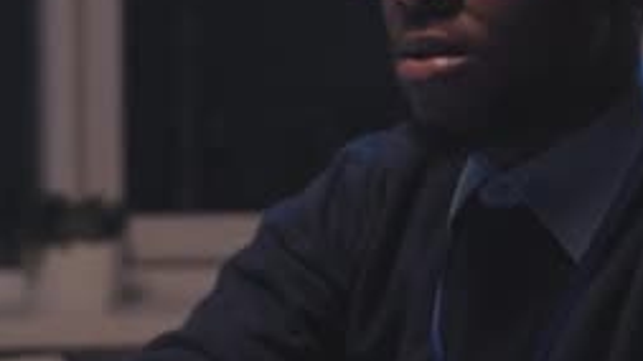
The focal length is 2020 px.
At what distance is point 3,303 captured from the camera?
301cm

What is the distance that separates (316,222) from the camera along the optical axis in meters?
1.58

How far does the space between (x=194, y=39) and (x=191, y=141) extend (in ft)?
0.52

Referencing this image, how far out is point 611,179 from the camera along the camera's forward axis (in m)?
1.41

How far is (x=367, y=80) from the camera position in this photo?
3228 millimetres

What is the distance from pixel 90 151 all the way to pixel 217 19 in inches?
13.1

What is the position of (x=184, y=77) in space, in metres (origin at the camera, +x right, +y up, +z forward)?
(-0.22, 0.16, 3.17)

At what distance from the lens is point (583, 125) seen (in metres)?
1.44

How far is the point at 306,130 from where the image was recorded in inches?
127

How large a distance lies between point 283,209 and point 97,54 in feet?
4.69

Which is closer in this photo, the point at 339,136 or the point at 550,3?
the point at 550,3

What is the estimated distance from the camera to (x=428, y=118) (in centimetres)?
143

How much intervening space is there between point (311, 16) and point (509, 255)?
71.4 inches

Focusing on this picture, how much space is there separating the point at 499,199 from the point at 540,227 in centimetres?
4

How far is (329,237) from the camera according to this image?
1.57 metres

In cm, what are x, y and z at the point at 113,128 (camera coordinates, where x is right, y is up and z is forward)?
(-31, 8, 302)

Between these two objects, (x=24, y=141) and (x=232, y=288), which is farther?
(x=24, y=141)

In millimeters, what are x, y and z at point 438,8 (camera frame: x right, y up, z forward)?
(79, 117, 1389)

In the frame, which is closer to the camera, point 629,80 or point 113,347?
point 629,80

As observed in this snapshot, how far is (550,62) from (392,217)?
0.63 ft

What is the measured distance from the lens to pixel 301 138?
323 centimetres
